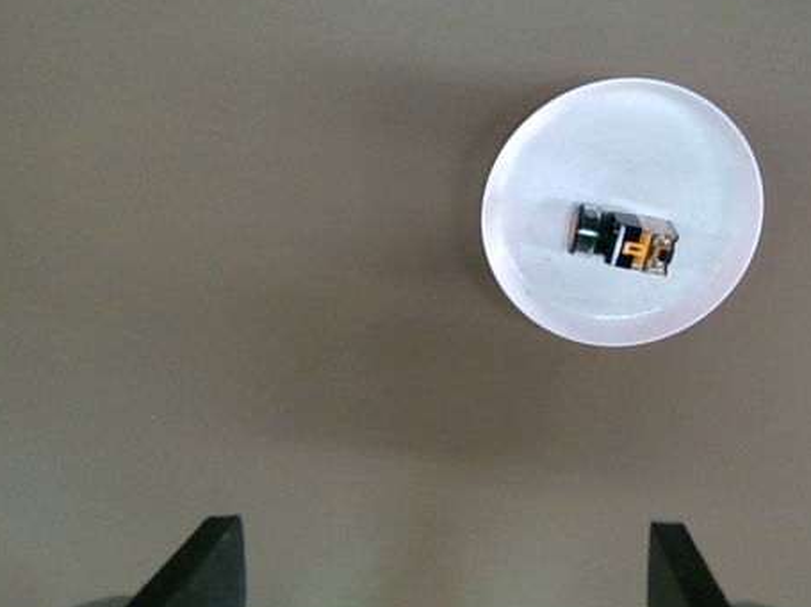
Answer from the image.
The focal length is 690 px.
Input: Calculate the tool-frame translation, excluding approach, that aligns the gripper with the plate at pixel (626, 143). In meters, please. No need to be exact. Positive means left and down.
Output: [-0.10, -0.12]
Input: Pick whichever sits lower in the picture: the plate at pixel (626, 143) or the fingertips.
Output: the fingertips
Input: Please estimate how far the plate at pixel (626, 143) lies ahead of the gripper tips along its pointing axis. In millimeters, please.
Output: 301
